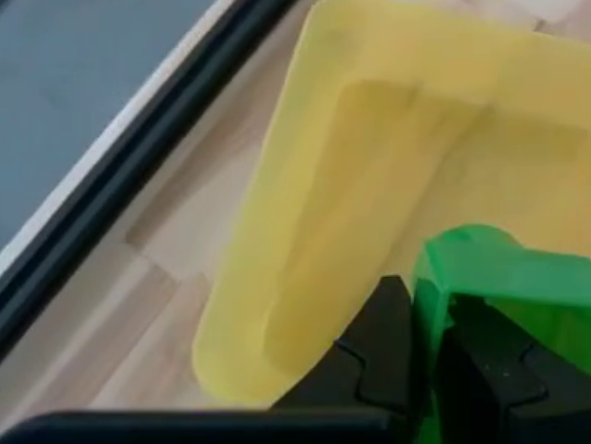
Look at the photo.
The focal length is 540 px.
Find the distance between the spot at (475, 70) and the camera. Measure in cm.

29.3 centimetres.

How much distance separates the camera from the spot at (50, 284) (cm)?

30.7 centimetres.

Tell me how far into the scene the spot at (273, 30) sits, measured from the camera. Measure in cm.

32.0 centimetres.

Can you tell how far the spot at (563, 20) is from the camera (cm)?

29.0 centimetres.

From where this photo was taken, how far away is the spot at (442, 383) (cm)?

8.4 centimetres.

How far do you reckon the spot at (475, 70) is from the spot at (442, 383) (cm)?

25.0 centimetres.

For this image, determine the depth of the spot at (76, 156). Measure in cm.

34.7 centimetres.

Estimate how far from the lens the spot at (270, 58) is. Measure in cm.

31.8 centimetres.

